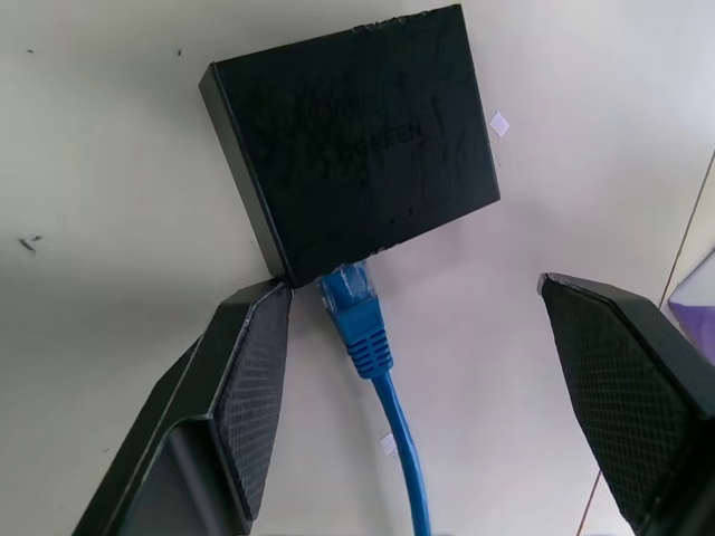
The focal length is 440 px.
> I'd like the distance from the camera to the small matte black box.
9.3 cm
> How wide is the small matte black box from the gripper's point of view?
6.0 cm
